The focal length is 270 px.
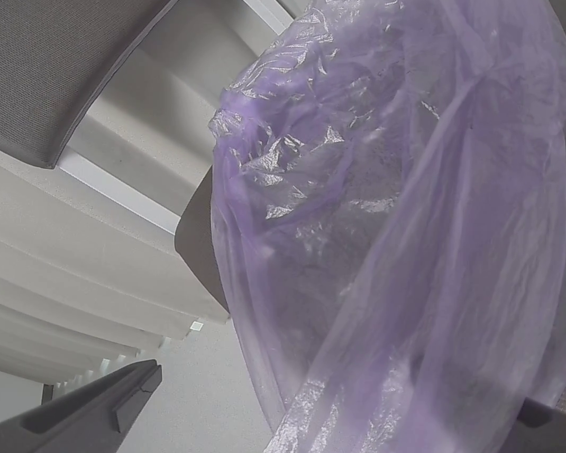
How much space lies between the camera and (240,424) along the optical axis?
1.989 feet

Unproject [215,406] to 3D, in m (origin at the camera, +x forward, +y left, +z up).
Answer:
(0.678, 0.191, -0.510)

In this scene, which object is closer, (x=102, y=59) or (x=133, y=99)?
(x=102, y=59)

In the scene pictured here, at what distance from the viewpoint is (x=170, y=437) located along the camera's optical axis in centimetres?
71.5

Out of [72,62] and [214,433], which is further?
[214,433]

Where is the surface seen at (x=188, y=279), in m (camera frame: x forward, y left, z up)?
(0.674, 0.241, -0.136)

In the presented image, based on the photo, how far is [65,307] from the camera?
0.66 metres

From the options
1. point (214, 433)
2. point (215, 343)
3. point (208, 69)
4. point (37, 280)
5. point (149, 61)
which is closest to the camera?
point (149, 61)

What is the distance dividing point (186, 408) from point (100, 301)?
42.6 centimetres

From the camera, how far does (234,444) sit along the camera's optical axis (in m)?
0.58

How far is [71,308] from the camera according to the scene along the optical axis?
0.67 metres

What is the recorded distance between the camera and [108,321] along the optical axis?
77.9 cm

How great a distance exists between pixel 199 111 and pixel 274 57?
0.21m

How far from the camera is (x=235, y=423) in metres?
0.62

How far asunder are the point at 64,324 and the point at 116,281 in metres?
0.42

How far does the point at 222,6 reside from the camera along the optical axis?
1.127 ft

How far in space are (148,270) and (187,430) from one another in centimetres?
52.9

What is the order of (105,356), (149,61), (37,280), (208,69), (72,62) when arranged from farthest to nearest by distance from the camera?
(105,356) → (37,280) → (208,69) → (149,61) → (72,62)

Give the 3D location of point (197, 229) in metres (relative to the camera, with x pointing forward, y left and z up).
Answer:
(0.284, 0.091, -0.003)

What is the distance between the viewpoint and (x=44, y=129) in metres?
0.21

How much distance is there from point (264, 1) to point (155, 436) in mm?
1223

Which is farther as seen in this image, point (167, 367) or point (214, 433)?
point (167, 367)

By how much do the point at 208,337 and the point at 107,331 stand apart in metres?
0.37
